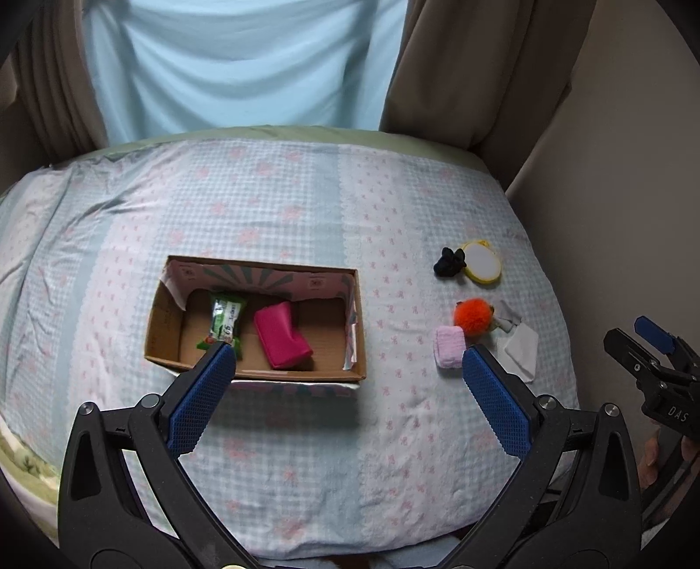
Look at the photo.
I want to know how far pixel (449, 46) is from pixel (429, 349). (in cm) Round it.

80 centimetres

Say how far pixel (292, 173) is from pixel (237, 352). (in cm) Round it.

45 centimetres

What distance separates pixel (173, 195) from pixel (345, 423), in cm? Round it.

63 centimetres

